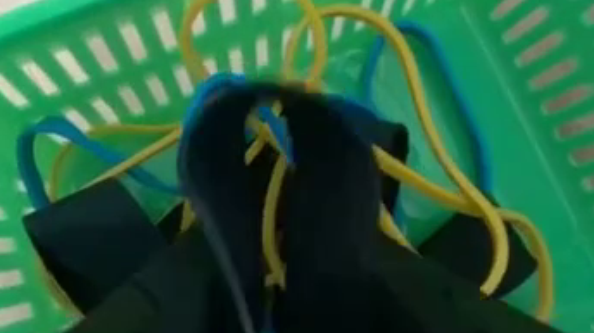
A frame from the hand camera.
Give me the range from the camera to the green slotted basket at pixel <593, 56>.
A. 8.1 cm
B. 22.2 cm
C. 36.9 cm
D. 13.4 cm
D

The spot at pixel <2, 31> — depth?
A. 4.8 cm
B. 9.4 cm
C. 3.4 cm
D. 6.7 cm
B

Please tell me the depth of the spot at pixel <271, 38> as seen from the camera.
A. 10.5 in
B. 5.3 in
B

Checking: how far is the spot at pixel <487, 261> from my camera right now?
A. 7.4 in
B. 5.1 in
B

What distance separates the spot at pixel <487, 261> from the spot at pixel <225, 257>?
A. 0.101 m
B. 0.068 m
B

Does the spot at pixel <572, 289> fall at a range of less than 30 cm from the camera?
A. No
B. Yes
B

